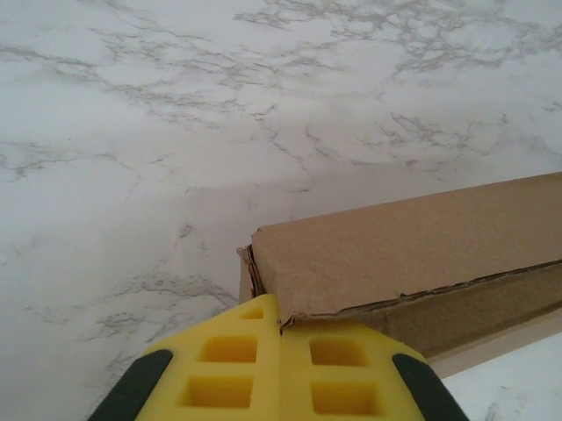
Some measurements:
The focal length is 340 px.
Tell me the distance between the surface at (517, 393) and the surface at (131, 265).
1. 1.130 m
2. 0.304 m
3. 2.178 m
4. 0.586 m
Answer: 2.
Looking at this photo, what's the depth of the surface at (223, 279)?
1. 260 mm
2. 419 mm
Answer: 1.
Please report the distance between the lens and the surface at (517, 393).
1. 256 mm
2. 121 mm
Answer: 1.
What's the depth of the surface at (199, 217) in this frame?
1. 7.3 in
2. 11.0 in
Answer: 2.
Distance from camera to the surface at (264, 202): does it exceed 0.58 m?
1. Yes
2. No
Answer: 2.
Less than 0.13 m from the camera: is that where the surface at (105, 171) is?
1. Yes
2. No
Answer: 2.
